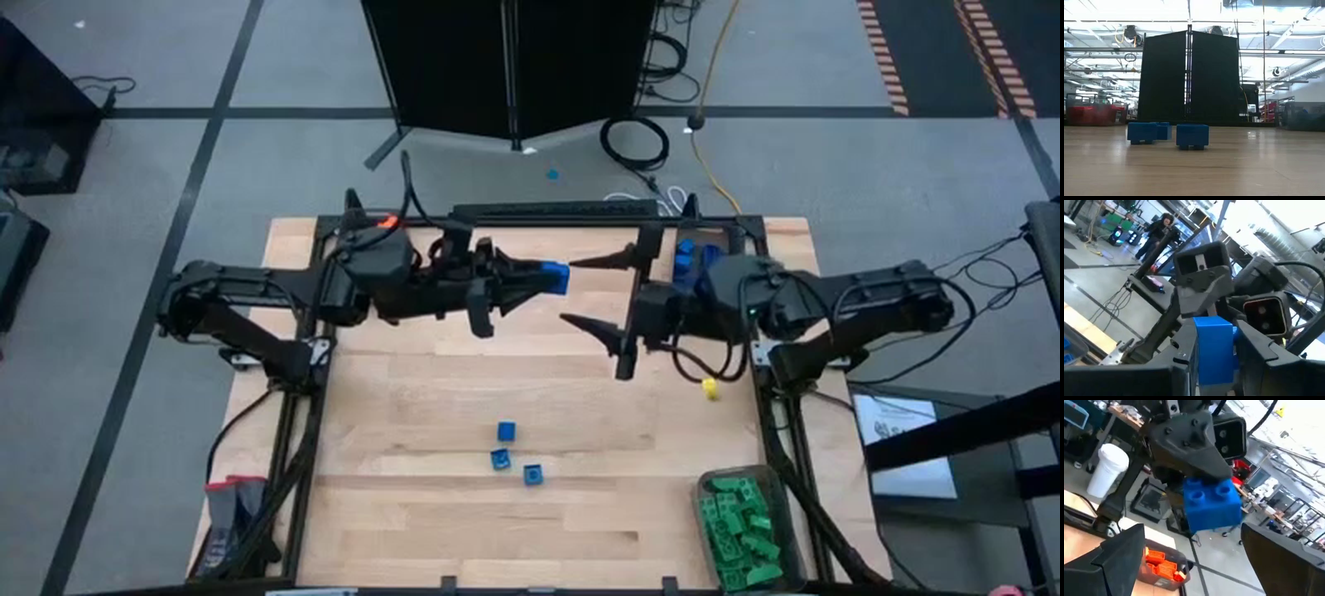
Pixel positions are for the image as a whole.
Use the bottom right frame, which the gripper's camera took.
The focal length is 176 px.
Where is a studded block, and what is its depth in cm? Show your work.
Location: (1211, 504)
Edge pixels: (1183, 506), (1241, 503)
Size in pixels = √((1241 − 1183)² + (506 − 503)²) = 58 px
Actual size ≈ 3.4 cm
Depth = focal length × actual size ÷ size in pixels = 176 × 3.4 ÷ 58 = 10.3 cm
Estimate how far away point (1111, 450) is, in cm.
215.7
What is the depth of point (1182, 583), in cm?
65.6
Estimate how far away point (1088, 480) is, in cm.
245.3
